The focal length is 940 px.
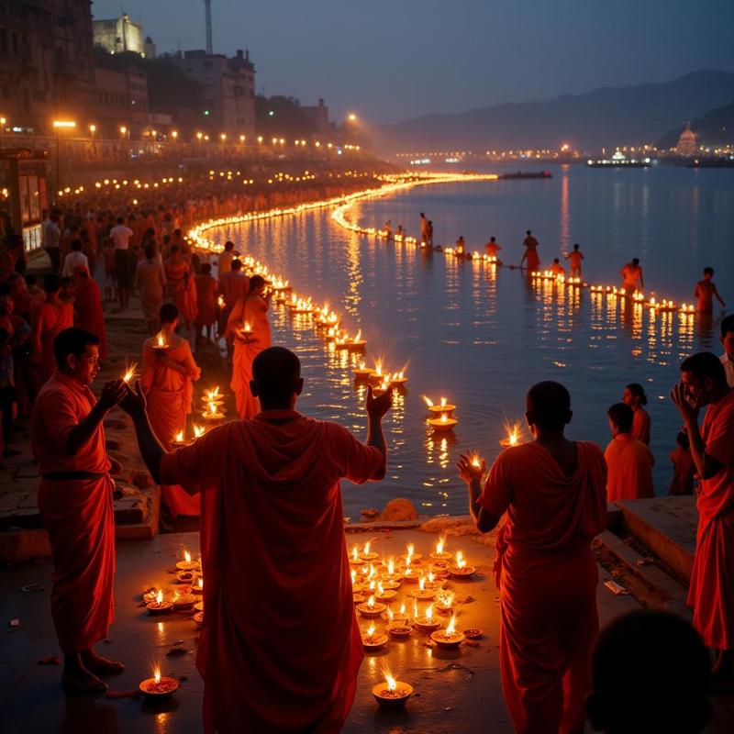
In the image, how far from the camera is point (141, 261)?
1492 cm

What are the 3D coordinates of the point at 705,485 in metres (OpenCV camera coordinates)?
(1.78, 0.62, 4.93)

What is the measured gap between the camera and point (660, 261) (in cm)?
3788

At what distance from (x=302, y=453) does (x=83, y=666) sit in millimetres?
2091

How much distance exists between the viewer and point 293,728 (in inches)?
155

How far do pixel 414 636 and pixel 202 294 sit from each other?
1080cm

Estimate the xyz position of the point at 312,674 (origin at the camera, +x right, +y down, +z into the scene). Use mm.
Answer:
(-231, 1301, 3969)

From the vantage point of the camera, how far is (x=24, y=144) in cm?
4459

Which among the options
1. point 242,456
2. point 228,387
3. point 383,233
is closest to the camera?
point 242,456

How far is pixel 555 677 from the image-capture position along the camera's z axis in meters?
4.18

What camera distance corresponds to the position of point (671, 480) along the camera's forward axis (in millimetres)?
10414

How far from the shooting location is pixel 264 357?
401 centimetres

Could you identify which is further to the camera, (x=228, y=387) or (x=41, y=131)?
(x=41, y=131)

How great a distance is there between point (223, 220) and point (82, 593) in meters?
45.9

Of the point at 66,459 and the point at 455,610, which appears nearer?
the point at 66,459

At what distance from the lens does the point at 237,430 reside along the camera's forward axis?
12.8 feet

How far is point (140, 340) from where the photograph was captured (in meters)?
15.8

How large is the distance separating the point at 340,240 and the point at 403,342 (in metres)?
22.3

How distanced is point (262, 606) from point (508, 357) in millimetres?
13507

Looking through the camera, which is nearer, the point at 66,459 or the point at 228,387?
the point at 66,459

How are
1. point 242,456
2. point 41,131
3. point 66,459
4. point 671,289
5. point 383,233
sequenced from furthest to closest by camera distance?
point 41,131, point 383,233, point 671,289, point 66,459, point 242,456

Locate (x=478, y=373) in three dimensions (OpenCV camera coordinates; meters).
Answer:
(1.86, 0.11, 15.65)

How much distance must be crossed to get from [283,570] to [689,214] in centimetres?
6803
